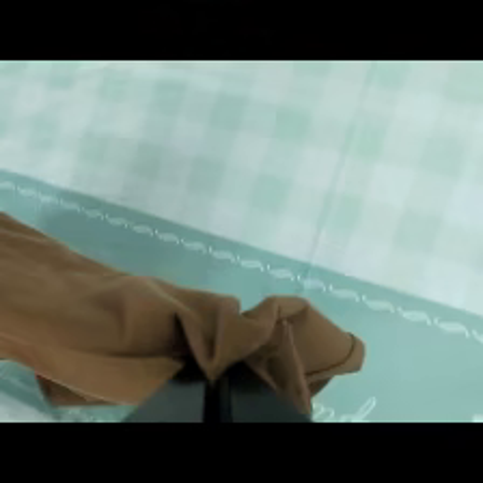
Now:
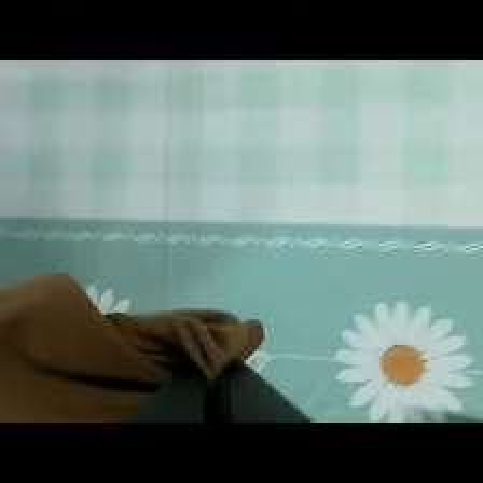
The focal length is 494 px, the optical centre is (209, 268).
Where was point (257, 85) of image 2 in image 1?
[444, 145]
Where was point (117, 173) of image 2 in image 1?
[275, 192]
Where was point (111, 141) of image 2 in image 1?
[278, 160]
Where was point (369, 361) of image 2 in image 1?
out of view
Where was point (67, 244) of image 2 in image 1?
[207, 245]
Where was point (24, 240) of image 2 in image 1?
[168, 229]
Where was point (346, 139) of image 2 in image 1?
out of view
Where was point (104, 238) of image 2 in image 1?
[244, 250]
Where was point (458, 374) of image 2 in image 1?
out of view
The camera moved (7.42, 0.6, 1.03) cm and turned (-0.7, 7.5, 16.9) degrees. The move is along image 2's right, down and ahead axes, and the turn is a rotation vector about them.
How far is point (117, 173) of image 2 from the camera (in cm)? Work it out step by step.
Match in image 1: (275, 192)
Lens distortion: small
Corrected for the turn = (275, 192) rotated by (0.7, -7.5, -16.9) degrees = (185, 180)
Disparity in x = 185 - 117 = 68 px
Pixels from centre = 185 - 209 = -24 px
Depth = (focal length * move right - pixels from centre * move ahead) / disparity = (494 * 7.42 - (-24) * 1.03) / 68 = (3665.48 - (-24.72)) / 68 = 3690.2 / 68 = 54.3 cm
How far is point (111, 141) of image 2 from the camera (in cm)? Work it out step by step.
Match in image 1: (278, 160)
Lens distortion: small
Corrected for the turn = (278, 160) rotated by (0.7, -7.5, -16.9) degrees = (179, 148)
Disparity in x = 179 - 111 = 68 px
Pixels from centre = 179 - 209 = -30 px
Depth = (focal length * move right - pixels from centre * move ahead) / disparity = (494 * 7.42 - (-30) * 1.03) / 68 = (3665.48 - (-30.9)) / 68 = 3696.38 / 68 = 54.4 cm
